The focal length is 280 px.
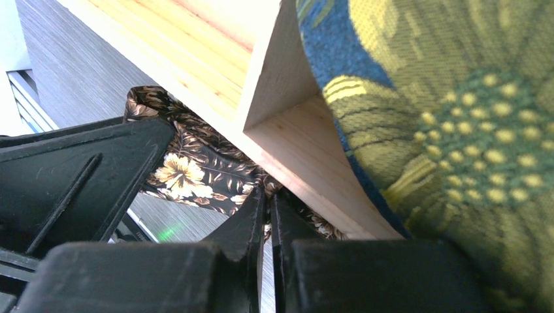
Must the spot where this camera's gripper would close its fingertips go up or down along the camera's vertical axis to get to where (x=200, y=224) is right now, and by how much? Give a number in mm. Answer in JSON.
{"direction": "down", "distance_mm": 32}

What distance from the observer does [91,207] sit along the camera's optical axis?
130 mm

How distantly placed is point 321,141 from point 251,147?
0.023 metres

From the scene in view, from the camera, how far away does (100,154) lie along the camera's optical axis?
129 millimetres

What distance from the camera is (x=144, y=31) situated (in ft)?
0.339

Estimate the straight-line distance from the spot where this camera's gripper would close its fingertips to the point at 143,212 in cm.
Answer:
18.8

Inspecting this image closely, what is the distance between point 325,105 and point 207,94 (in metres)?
0.044

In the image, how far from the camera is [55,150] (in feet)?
0.396

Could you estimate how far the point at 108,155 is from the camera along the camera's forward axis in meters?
0.131

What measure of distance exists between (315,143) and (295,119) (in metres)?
0.012

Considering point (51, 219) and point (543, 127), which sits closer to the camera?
point (543, 127)

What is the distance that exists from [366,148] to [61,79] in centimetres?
33.4

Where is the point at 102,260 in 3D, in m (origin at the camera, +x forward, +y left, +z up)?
(0.032, 0.020, -0.012)

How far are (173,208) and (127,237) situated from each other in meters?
0.108

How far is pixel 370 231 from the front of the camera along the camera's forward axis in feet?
0.217

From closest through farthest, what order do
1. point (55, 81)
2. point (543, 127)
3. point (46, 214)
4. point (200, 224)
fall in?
point (543, 127) → point (46, 214) → point (200, 224) → point (55, 81)

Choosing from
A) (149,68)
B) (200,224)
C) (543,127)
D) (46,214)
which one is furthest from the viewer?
(200,224)

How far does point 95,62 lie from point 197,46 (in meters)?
0.162

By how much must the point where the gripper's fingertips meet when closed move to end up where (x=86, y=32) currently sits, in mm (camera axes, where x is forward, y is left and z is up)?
(61, 138, 114)

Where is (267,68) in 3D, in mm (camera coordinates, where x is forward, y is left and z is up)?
(69, 1, 23)

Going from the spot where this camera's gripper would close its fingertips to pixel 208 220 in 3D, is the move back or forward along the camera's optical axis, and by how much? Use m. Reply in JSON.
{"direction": "forward", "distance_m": 0.062}

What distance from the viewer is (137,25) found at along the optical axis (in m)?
0.105

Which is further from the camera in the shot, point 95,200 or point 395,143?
point 95,200

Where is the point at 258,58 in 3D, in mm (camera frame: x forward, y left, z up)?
(66, 4, 24)

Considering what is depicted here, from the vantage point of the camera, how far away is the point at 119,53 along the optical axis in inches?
7.66

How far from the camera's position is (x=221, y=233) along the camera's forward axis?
0.085m

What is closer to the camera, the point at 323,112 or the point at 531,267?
the point at 531,267
